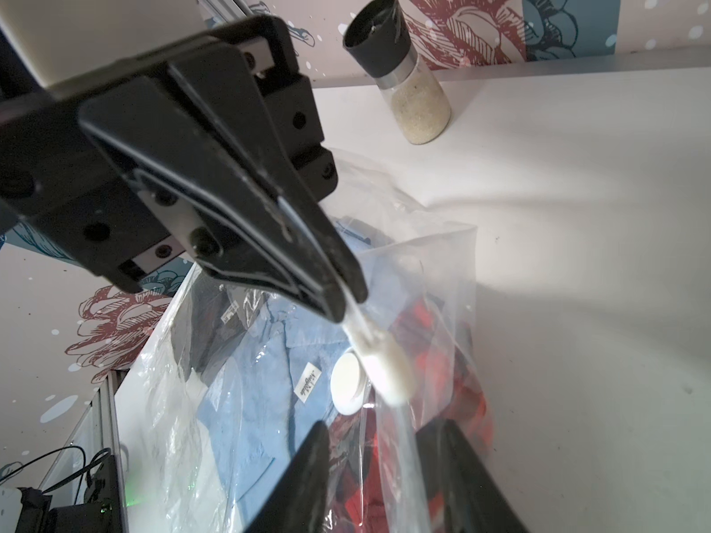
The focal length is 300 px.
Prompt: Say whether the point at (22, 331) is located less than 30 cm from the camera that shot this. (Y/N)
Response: N

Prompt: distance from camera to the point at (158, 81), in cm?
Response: Approximately 8.2 cm.

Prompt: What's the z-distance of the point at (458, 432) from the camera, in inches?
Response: About 3.3 in.

